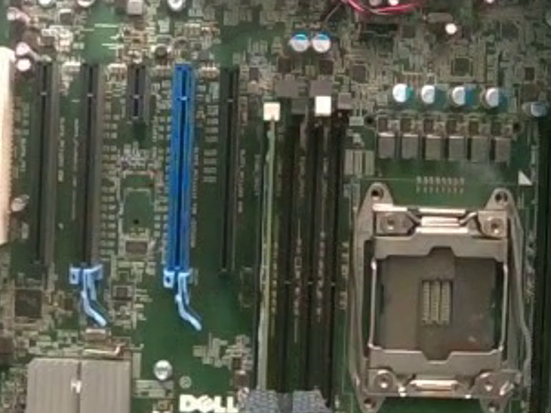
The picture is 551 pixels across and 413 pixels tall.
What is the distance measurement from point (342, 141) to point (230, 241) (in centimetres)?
6.8

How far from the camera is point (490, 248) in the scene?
1.070ft

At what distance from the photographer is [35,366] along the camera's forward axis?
320mm

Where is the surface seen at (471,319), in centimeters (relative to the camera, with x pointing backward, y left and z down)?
(-33.3, -8.9, 5.1)

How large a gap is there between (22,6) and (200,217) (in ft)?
0.416

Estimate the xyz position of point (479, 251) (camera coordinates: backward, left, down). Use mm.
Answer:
(-326, -91, 20)

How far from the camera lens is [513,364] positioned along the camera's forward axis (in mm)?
336

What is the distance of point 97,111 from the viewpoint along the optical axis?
31.4 cm

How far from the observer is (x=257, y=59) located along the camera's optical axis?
1.060 ft

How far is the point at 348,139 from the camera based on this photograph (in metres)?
0.327

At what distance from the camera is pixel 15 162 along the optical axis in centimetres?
32.2

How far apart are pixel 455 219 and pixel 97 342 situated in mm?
171

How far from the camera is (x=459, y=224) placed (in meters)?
0.328

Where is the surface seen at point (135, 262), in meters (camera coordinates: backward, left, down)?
(-0.327, 0.064, 0.025)

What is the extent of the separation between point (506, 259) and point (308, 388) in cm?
10.7

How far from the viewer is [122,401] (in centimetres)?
32.5

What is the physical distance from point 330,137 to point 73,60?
0.400 ft

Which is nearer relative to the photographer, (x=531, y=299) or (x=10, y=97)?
(x=10, y=97)

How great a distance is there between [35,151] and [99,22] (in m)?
0.065
